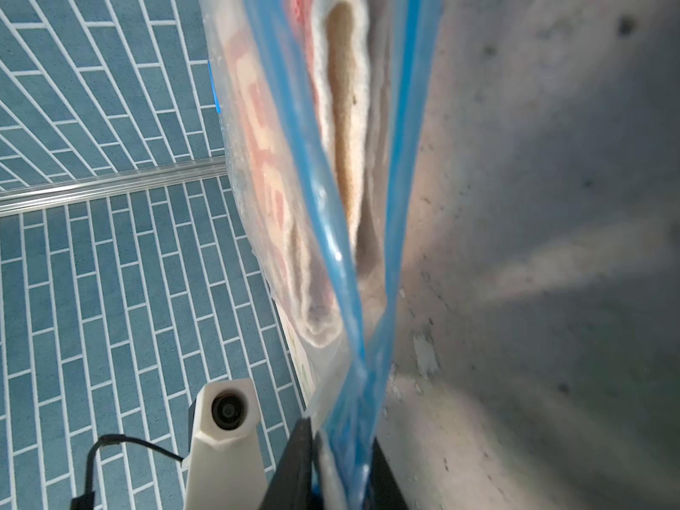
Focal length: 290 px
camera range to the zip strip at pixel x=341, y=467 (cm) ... 7.5
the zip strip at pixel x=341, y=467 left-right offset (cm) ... right 0.3
